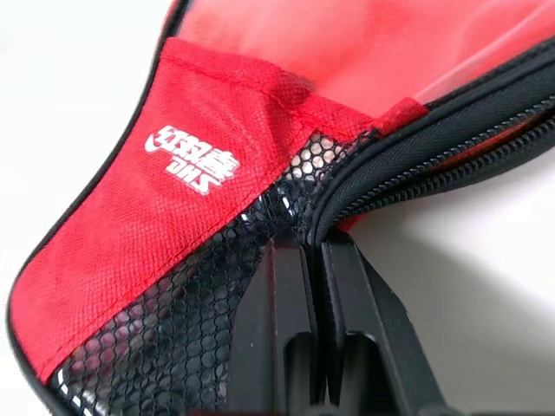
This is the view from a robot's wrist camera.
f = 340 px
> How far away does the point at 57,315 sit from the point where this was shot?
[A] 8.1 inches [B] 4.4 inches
B
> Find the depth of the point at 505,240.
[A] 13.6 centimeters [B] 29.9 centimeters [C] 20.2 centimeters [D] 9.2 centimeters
D
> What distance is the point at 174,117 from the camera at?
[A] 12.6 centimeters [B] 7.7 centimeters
A
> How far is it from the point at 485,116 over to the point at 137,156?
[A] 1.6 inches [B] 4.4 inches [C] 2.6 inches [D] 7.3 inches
B
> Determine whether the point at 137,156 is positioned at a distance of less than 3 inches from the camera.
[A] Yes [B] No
B
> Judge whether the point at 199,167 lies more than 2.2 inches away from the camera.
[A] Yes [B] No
A
